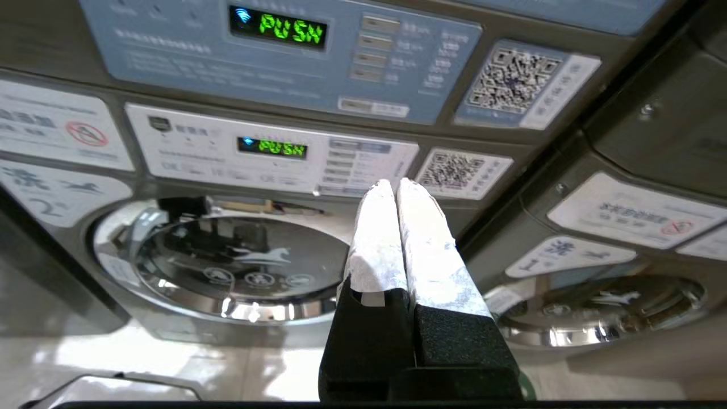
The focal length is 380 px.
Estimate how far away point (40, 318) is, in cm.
89.5
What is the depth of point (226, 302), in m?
0.79
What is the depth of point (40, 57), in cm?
28.8
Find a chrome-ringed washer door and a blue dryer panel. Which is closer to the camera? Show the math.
Chrome-ringed washer door: at (227, 267), depth ≈ 66.4 cm
Blue dryer panel: at (284, 51), depth ≈ 28.3 cm
Depths: 28.3 < 66.4
Closer to the camera: blue dryer panel
